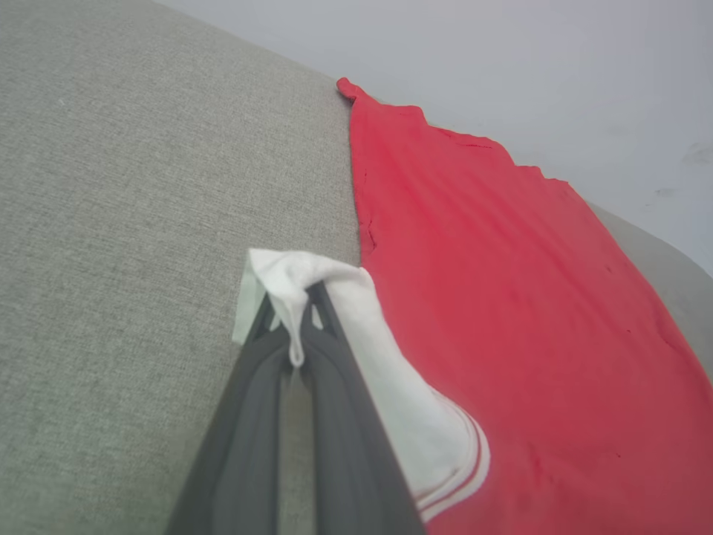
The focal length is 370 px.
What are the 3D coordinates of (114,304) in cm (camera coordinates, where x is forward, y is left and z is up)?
(15.0, 10.8, -1.7)

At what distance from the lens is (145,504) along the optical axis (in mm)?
126

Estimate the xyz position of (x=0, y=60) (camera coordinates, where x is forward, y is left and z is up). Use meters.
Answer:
(0.197, 0.232, 0.136)

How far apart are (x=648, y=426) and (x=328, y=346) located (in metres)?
0.305

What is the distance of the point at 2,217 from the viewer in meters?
0.145

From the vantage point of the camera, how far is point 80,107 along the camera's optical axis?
0.661ft

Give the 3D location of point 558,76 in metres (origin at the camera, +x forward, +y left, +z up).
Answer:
(0.611, -0.330, 0.312)

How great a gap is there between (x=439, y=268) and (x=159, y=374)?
190 mm

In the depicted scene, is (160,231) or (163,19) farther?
(163,19)

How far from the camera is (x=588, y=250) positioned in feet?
1.274

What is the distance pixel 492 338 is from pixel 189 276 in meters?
0.194

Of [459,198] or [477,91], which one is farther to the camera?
[477,91]

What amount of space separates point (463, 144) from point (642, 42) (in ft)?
1.341

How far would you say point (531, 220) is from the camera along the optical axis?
1.195 feet

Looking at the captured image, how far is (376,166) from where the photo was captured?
0.304 metres

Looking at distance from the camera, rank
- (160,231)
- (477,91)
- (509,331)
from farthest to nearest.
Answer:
(477,91)
(509,331)
(160,231)

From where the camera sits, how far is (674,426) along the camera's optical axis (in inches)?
11.23

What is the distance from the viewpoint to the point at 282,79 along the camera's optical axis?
13.51 inches

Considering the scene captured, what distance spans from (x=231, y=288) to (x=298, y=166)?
0.119m

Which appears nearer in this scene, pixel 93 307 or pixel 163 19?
pixel 93 307

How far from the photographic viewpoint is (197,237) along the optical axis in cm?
18.7

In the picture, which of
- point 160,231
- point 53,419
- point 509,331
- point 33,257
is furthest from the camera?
point 509,331

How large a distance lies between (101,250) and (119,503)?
0.353 feet
